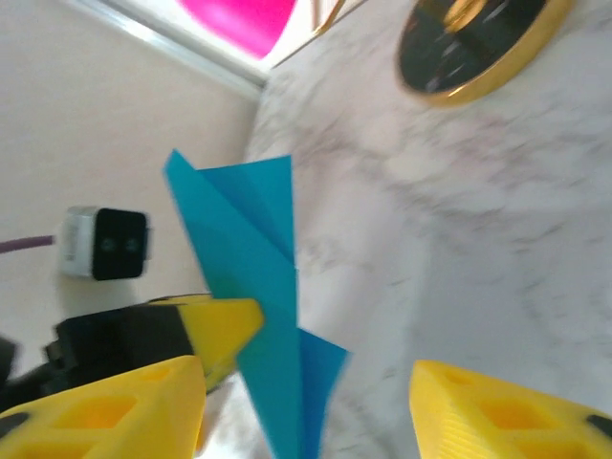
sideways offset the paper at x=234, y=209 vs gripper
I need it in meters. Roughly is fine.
Left: 0.04 meters.
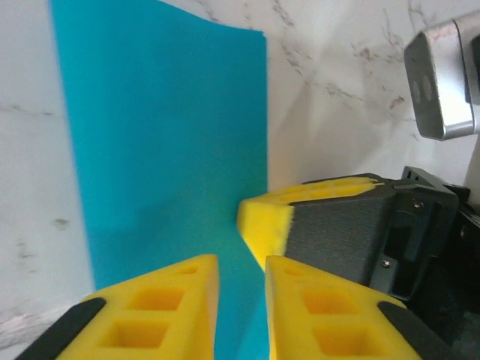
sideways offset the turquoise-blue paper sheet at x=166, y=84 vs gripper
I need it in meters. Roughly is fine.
Left: 0.03 meters.
